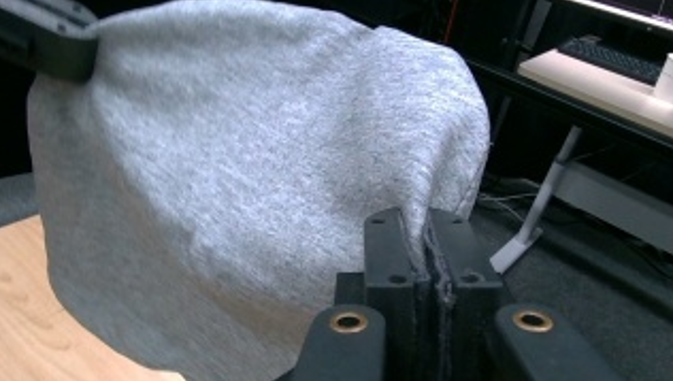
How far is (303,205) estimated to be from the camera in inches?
6.27

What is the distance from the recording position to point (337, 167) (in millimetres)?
159

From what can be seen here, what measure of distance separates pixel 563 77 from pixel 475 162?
1.06m

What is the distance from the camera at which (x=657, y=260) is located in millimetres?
1746

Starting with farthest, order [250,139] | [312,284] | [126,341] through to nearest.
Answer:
[126,341]
[250,139]
[312,284]

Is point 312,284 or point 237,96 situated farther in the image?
point 237,96

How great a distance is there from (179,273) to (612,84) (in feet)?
3.89

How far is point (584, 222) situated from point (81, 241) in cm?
205.3

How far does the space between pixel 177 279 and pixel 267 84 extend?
0.09m

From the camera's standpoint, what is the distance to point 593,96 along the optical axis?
983mm

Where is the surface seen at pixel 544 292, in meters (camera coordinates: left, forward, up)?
(-0.712, 1.518, -0.350)

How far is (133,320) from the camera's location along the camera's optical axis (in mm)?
222

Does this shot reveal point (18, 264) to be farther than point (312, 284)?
Yes

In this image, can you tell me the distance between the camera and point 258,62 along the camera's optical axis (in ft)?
0.63

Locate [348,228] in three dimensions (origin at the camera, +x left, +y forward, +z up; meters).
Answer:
(-0.004, 0.142, -0.012)

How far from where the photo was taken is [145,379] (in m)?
0.43

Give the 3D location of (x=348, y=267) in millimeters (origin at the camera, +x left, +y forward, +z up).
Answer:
(-4, 134, -22)

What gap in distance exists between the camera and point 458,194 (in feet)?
0.47

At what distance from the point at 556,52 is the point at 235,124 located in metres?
1.26

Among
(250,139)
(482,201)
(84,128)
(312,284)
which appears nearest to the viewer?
(312,284)

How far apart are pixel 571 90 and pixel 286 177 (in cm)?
102.7

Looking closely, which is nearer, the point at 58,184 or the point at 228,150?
the point at 228,150

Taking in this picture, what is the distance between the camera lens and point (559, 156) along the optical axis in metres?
1.47
